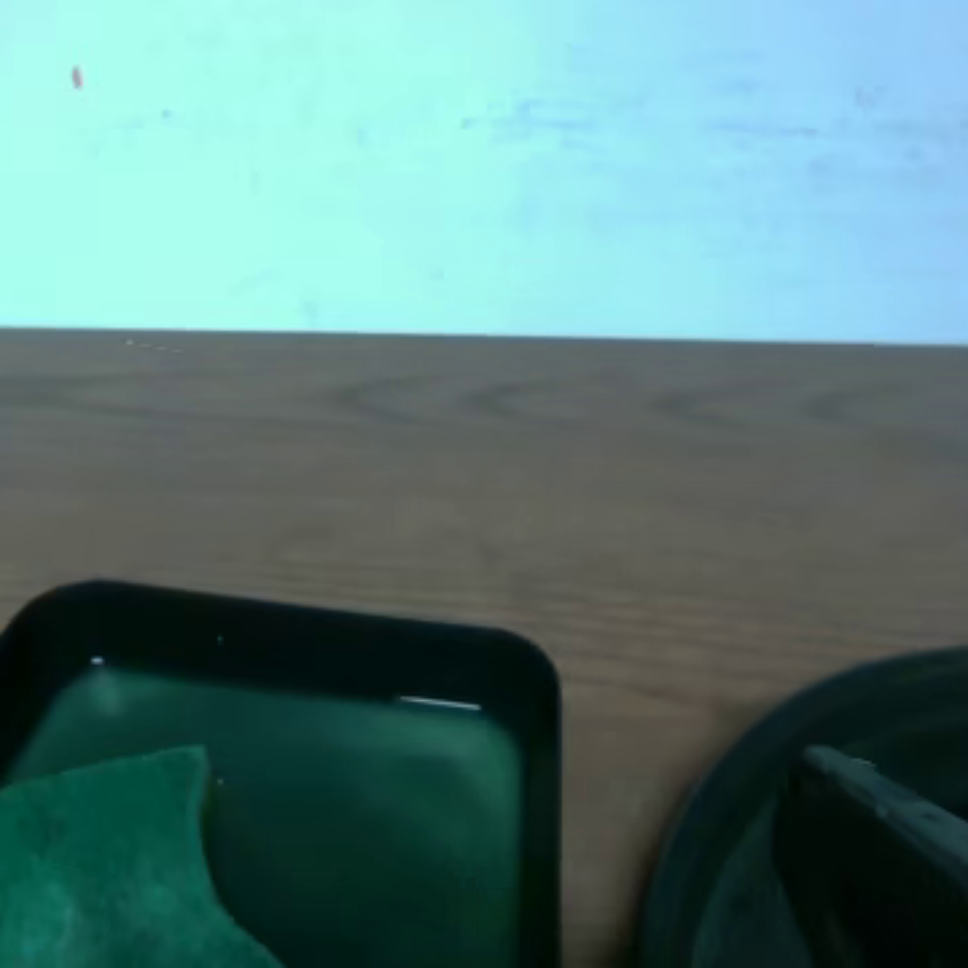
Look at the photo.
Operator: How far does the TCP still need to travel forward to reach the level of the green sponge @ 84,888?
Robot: 8.4 cm
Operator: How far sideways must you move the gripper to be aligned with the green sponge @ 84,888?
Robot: 7.1 cm to the left
